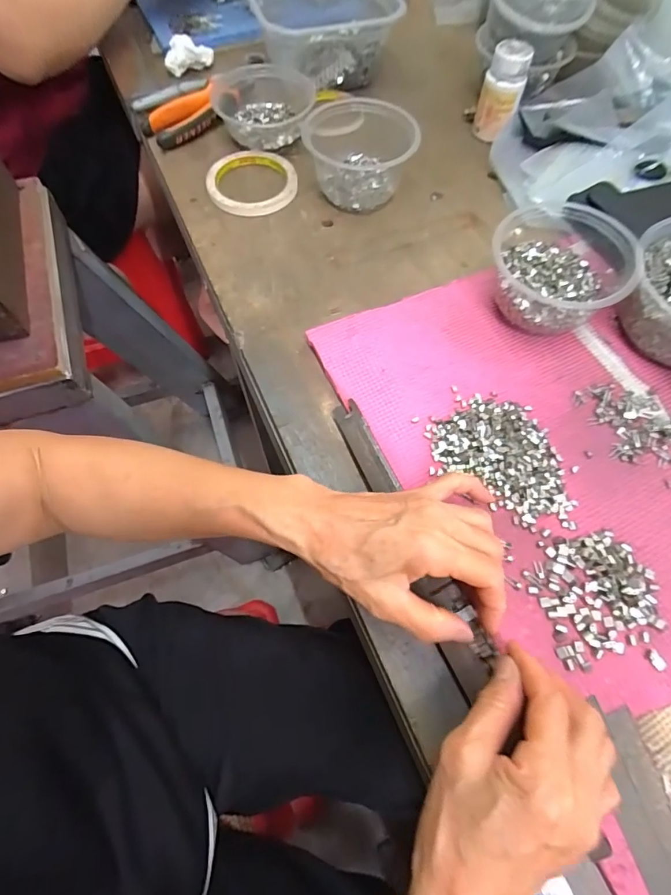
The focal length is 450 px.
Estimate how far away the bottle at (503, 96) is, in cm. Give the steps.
Endpoints: (518, 39), (487, 142)
Physical size ≈ 12.0 cm
Size in pixels = √((518 − 487)² + (142 − 39)²) = 108 px
Distance = focal length × physical size ÷ size in pixels = 450 × 12.0 ÷ 108 = 50.0 cm
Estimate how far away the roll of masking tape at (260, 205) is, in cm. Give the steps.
Endpoints: (205, 184), (297, 184)
Physical size ≈ 10.2 cm
Size in pixels = 297 − 205 = 92 px
Distance = focal length × physical size ÷ size in pixels = 450 × 10.2 ÷ 92 = 49.9 cm
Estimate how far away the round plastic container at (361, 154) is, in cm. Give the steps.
Endpoints: (301, 140), (421, 140)
Physical size ≈ 12.9 cm
Size in pixels = 421 − 301 = 120 px
Distance = focal length × physical size ÷ size in pixels = 450 × 12.9 ÷ 120 = 48.4 cm
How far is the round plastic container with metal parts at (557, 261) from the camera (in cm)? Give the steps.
Endpoints: (494, 268), (641, 268)
Physical size ≈ 12.8 cm
Size in pixels = 641 − 494 = 147 px
Distance = focal length × physical size ÷ size in pixels = 450 × 12.8 ÷ 147 = 39.2 cm
